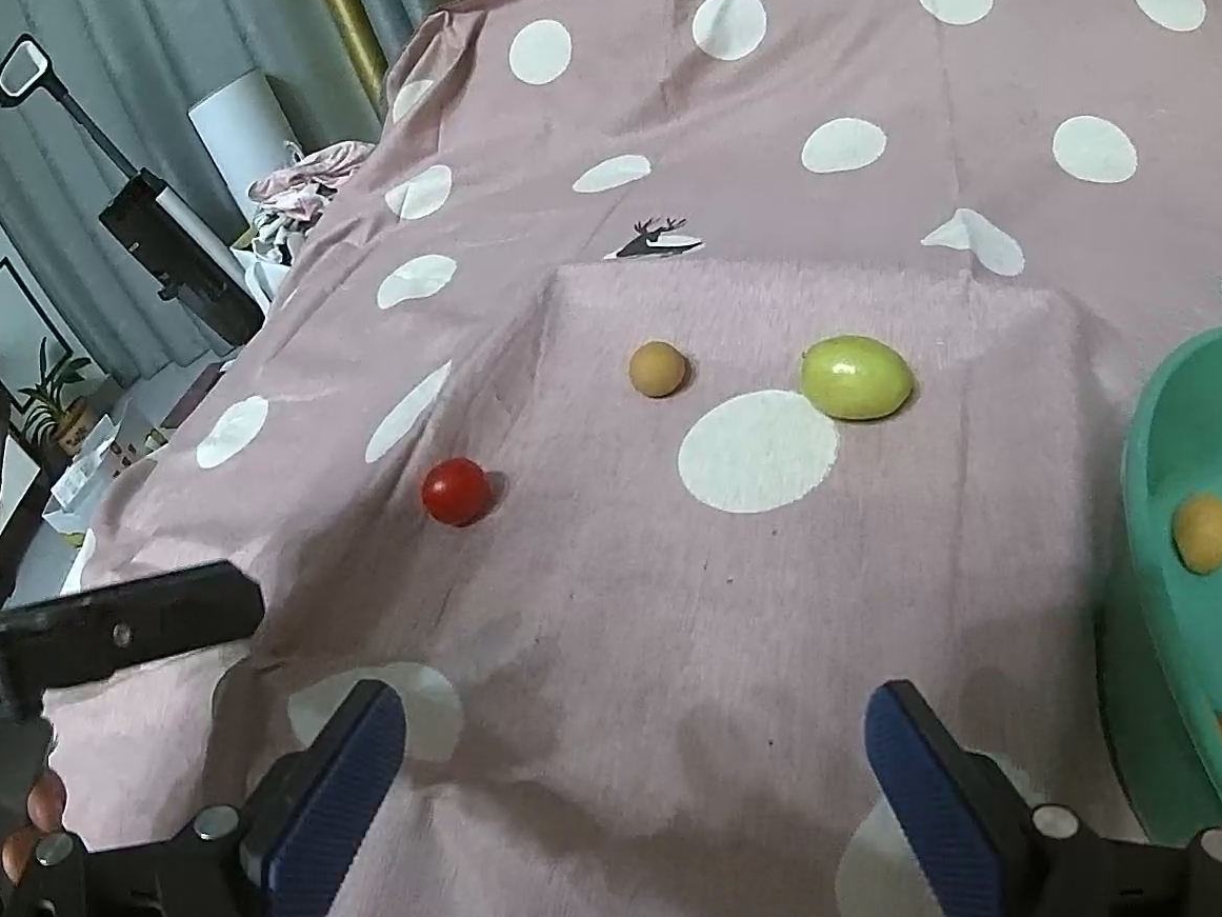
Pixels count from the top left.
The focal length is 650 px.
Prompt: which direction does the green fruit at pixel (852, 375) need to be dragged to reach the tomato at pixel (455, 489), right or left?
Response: left

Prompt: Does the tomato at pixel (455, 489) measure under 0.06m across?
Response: Yep.

